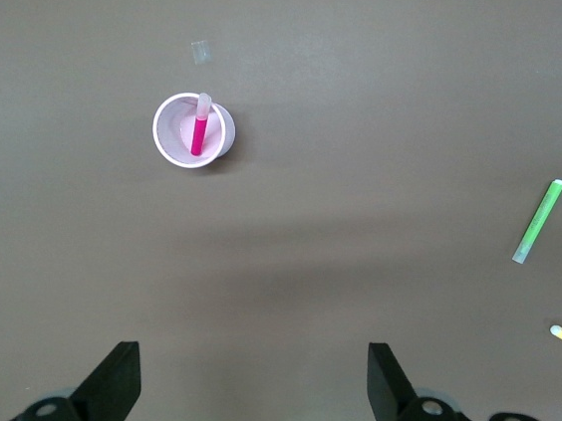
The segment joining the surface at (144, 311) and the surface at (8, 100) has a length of 14.9 in.
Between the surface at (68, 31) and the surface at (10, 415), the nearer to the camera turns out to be the surface at (68, 31).
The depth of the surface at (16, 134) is 22.5 in.
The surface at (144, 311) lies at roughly 24.3 in from the camera.
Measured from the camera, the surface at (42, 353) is 25.3 in away.
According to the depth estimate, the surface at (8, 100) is 22.1 in from the camera.
